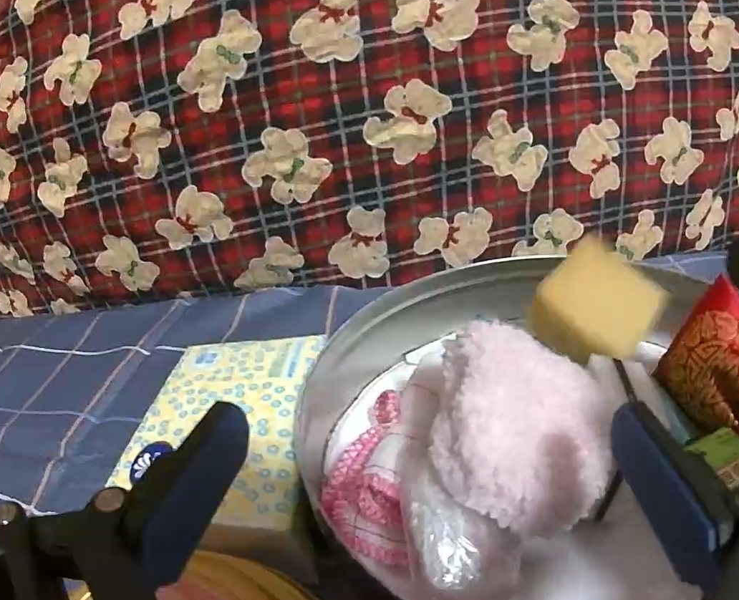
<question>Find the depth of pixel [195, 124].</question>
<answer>33.7 centimetres</answer>
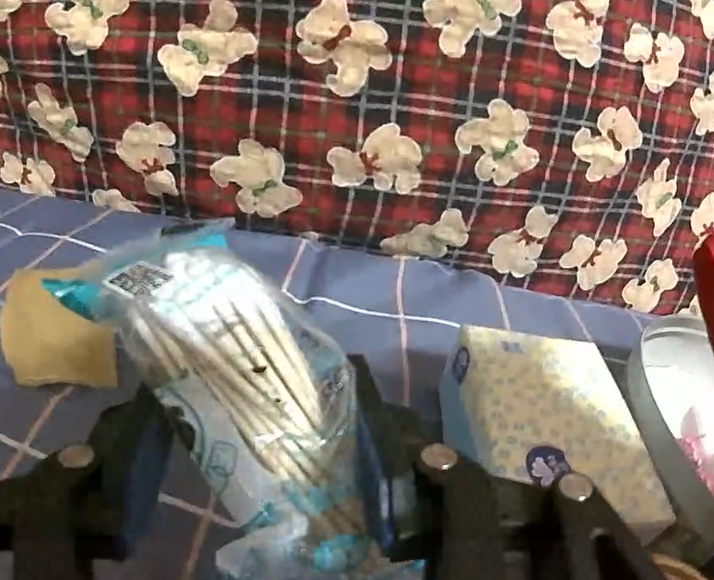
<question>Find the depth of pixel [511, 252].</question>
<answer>42.4 centimetres</answer>
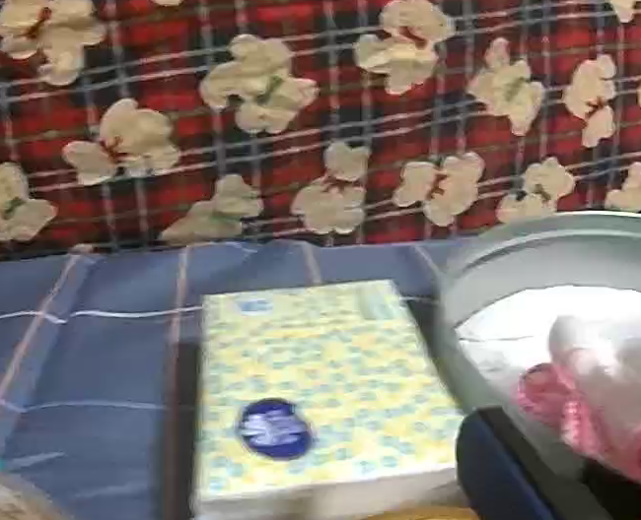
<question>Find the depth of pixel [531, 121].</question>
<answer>47.3 centimetres</answer>
